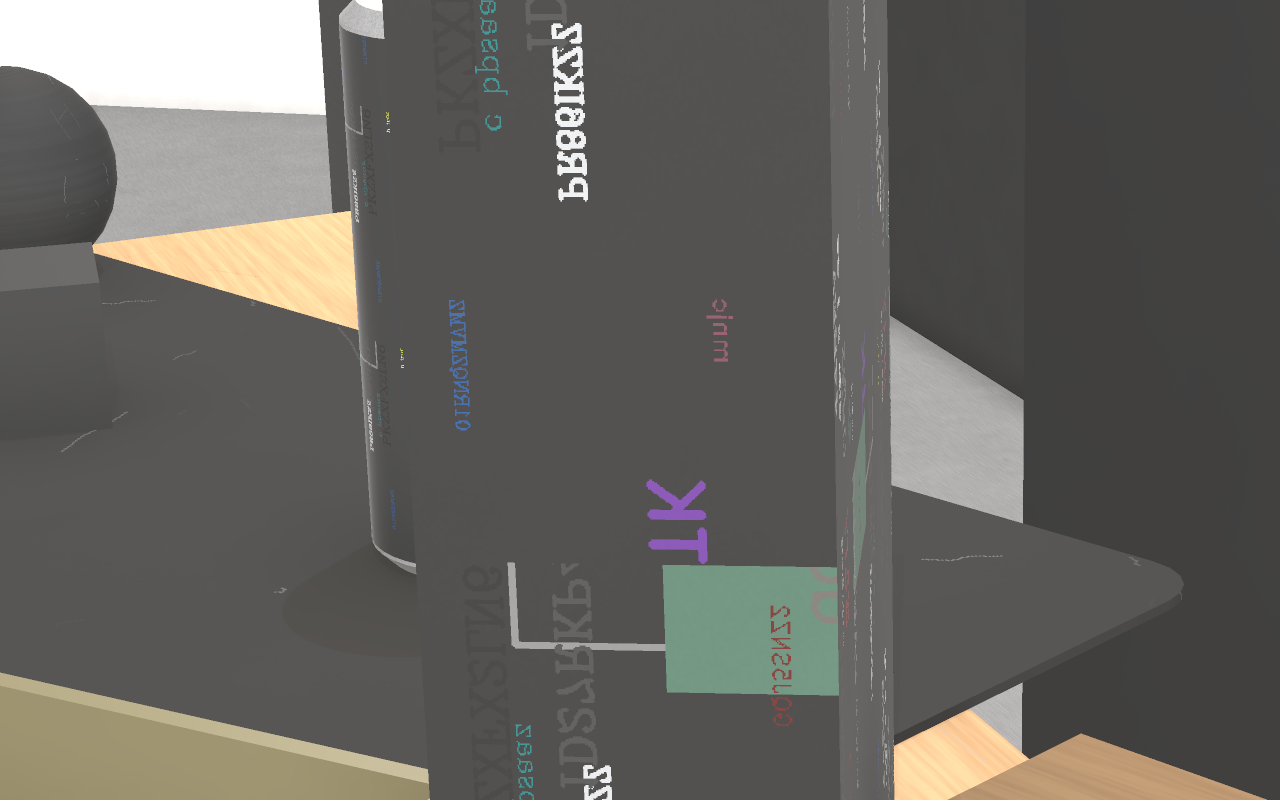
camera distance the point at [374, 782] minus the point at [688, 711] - 9.3 cm.
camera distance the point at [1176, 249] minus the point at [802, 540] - 63.9 cm.
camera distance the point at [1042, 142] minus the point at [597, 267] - 72.9 cm.
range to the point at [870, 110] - 51.7 cm.
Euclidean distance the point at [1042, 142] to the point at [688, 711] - 73.5 cm.
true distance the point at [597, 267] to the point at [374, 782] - 14.4 cm.
